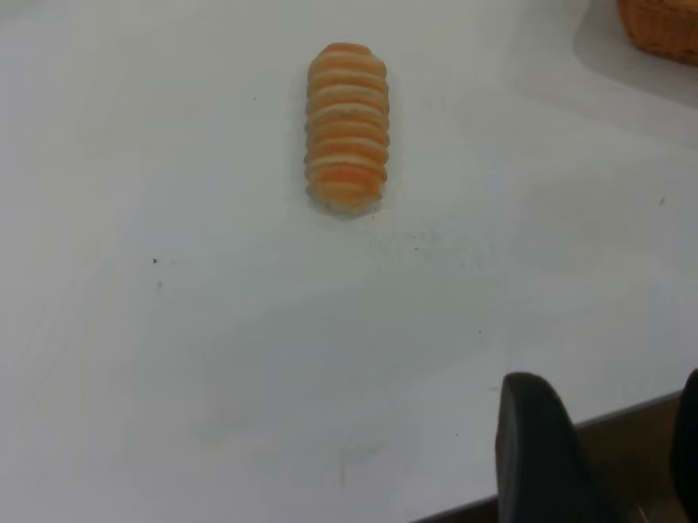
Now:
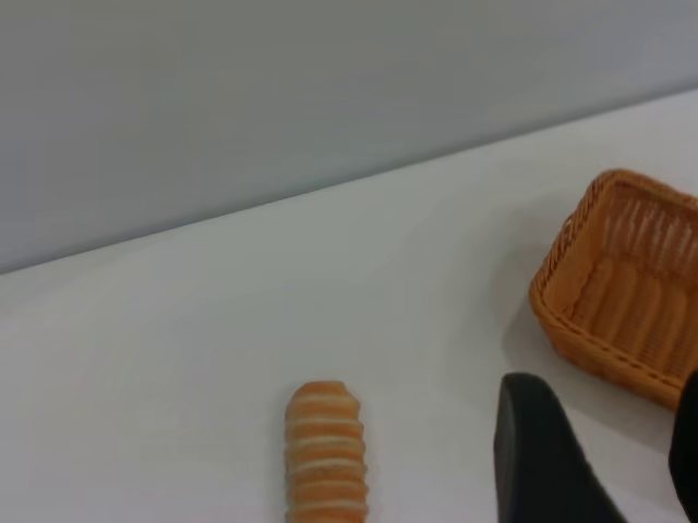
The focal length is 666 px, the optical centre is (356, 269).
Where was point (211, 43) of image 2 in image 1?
out of view
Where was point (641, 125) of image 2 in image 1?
out of view
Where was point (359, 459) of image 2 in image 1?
[381, 111]
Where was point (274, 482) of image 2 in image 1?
[296, 143]
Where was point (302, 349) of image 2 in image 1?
[330, 29]
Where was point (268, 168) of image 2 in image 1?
out of view
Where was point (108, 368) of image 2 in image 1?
[134, 48]
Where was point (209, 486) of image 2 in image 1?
[233, 146]
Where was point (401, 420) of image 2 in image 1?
[430, 90]
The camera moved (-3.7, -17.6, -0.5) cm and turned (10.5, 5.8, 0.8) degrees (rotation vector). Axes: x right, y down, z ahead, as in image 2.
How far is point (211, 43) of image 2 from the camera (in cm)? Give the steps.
In image 1: out of view, so can't triangulate
Estimated depth ≈ 60.4 cm
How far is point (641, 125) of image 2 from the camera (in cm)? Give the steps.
In image 1: out of view, so can't triangulate
Estimated depth ≈ 82.5 cm
